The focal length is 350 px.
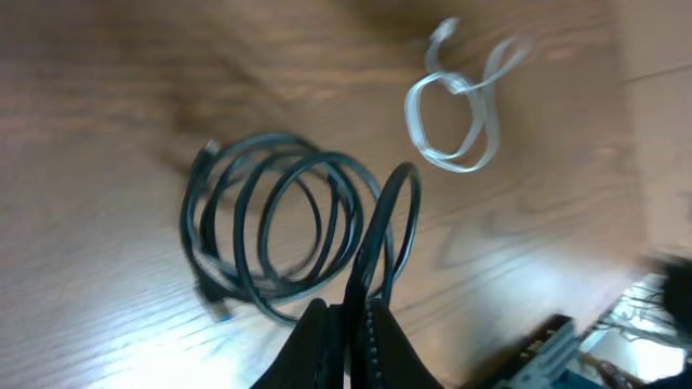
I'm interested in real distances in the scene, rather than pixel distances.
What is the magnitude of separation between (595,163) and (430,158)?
0.394 metres

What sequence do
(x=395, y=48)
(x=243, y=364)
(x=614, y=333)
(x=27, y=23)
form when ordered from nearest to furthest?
(x=27, y=23)
(x=243, y=364)
(x=395, y=48)
(x=614, y=333)

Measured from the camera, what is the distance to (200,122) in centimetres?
28.3

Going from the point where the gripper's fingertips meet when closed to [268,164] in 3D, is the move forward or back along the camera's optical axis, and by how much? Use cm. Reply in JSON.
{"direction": "forward", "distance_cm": 21.0}

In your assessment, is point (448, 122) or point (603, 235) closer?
point (448, 122)

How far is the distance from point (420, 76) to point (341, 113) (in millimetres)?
120

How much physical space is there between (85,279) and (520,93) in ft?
1.792

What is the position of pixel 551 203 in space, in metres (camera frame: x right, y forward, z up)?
(0.316, 0.542, -0.014)

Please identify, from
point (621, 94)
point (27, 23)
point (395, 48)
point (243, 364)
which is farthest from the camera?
point (621, 94)

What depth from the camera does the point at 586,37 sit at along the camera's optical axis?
0.607 meters

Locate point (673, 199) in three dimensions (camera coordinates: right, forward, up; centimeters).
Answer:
(63.1, 67.6, -0.9)

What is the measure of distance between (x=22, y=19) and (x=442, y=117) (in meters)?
0.382

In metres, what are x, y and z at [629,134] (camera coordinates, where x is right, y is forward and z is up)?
(0.555, 0.686, 0.119)

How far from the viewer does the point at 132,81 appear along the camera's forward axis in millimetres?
260

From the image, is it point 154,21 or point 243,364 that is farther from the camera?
point 243,364

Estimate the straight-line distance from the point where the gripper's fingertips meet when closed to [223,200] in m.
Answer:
0.225

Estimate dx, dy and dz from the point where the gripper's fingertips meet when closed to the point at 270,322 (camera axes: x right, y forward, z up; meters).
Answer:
(-0.068, 0.216, -0.080)

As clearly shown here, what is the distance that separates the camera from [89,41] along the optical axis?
246 millimetres

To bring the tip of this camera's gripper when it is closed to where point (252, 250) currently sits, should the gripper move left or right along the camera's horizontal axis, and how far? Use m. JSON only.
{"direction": "left", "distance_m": 0.084}

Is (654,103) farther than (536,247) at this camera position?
Yes

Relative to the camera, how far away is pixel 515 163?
49.5 centimetres

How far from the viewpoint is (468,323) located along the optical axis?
0.442m

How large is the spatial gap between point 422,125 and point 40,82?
33.9 cm

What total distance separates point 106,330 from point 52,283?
4.8cm

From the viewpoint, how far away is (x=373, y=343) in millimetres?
70

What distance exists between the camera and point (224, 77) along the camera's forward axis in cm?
29.4

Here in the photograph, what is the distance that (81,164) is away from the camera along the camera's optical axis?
9.56 inches
